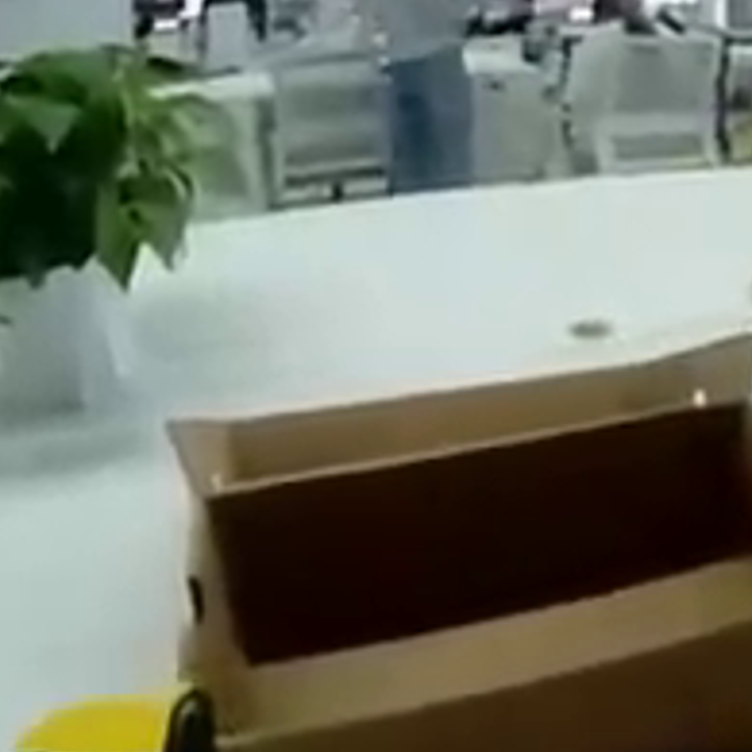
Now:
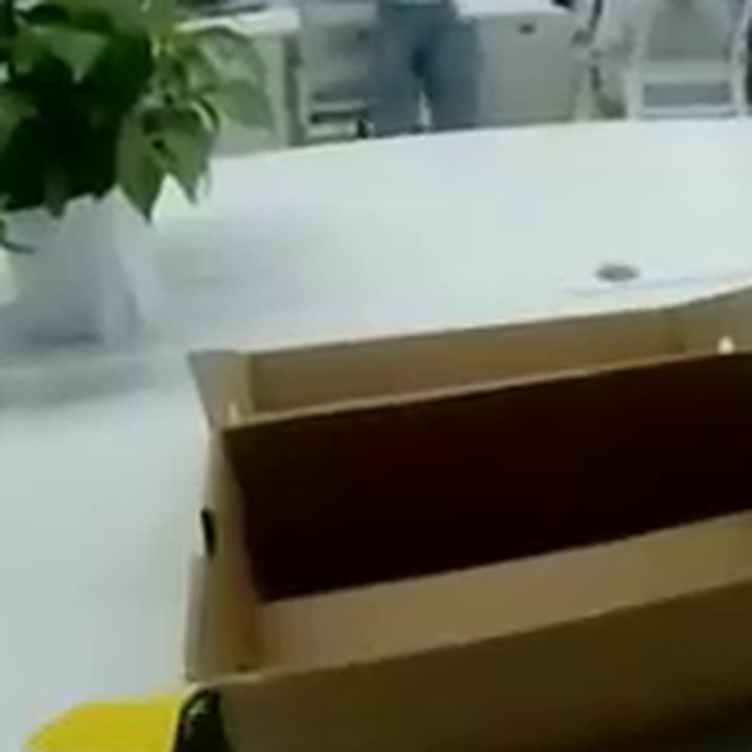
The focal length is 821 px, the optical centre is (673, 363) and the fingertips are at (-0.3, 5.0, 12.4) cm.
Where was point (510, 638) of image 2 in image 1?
[493, 694]
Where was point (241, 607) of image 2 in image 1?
[229, 671]
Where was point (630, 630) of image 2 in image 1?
[615, 681]
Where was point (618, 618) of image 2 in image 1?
[603, 670]
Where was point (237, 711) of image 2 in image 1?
out of view
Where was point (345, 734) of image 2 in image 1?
out of view
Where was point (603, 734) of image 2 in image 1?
out of view
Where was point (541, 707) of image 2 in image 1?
out of view
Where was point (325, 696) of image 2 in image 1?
out of view
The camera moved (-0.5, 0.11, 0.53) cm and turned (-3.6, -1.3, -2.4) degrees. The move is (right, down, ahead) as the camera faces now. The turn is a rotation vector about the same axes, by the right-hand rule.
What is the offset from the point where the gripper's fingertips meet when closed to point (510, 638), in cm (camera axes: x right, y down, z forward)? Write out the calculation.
Match in image 1: (493, 694)
Lens distortion: too large to triangulate
Estimated depth ≈ 24.9 cm
Right of the camera ≈ -5.2 cm
Down from the camera ≈ 8.8 cm
From the fingertips = (right, down, depth) − fingertips = (-5.2, 8.8, 24.9) − (-0.3, 5.0, 12.4) = (-4.9, 3.8, 12.5) cm
Is that point where the fingertips would close? no
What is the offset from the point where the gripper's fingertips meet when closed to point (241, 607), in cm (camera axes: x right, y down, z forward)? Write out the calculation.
Match in image 1: (229, 671)
Lens distortion: too large to triangulate
Estimated depth ≈ 30.8 cm
Right of the camera ≈ -18.7 cm
Down from the camera ≈ 10.5 cm
From the fingertips = (right, down, depth) − fingertips = (-18.7, 10.5, 30.8) − (-0.3, 5.0, 12.4) = (-18.4, 5.5, 18.4) cm
Is that point where the fingertips would close? no
